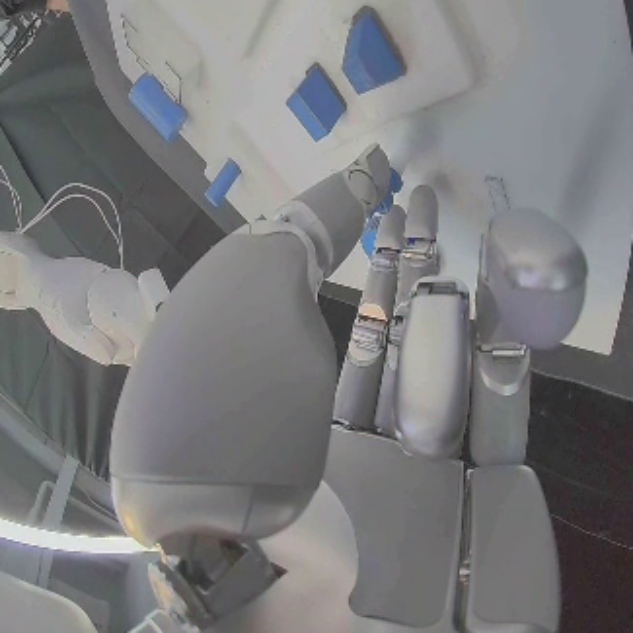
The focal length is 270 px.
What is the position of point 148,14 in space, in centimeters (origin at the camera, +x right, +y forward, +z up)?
(-11.9, 11.2, 16.1)

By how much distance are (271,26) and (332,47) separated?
3.9 cm

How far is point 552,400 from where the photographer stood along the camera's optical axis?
480mm

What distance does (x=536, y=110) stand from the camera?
0.058 m

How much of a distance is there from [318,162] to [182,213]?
122.5cm

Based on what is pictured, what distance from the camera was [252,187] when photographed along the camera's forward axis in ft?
0.824

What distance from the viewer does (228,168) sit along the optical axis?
22.5cm

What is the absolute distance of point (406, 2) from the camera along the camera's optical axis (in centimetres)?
5.5

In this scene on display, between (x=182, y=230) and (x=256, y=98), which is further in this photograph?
(x=182, y=230)

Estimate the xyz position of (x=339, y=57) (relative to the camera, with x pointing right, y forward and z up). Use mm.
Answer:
(9, 85, 83)

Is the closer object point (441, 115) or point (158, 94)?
point (441, 115)

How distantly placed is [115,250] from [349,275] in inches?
46.42

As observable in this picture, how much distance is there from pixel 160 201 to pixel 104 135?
0.409 m

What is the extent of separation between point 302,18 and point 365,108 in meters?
0.041

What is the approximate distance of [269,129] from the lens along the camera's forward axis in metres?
0.168

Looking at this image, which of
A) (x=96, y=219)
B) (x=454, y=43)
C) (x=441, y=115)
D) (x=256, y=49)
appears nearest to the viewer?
(x=454, y=43)

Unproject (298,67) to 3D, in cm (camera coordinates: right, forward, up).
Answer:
(-0.9, 10.3, 9.5)

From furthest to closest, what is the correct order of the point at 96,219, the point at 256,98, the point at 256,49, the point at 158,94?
1. the point at 96,219
2. the point at 158,94
3. the point at 256,98
4. the point at 256,49

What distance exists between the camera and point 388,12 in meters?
0.061

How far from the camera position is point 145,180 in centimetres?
104.8

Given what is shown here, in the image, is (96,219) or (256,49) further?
(96,219)

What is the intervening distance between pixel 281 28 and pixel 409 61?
0.065 meters

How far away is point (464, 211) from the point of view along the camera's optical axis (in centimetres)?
12.0
